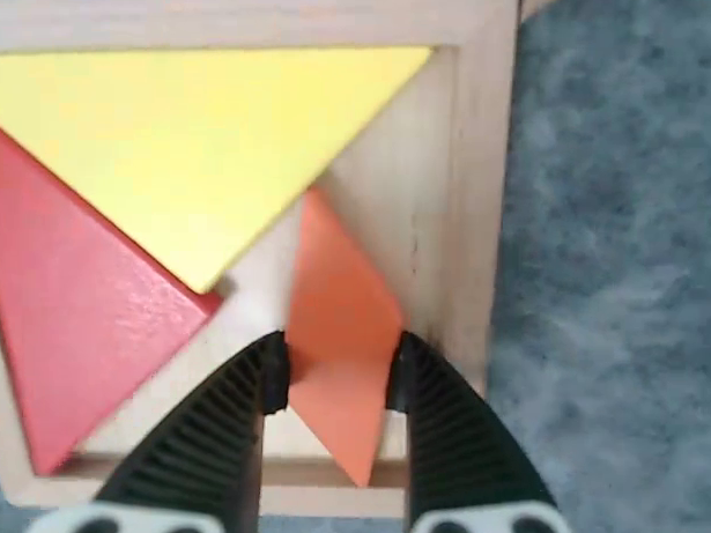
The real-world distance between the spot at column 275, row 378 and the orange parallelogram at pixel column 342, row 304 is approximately 2.2 centimetres.
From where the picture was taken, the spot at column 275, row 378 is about 10.8 centimetres away.
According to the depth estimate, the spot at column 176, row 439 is 8.9 centimetres from the camera.
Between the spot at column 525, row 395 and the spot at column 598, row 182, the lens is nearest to the spot at column 598, row 182.
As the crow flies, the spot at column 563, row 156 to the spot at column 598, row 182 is 1.0 centimetres.
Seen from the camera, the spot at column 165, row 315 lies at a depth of 11.9 centimetres.
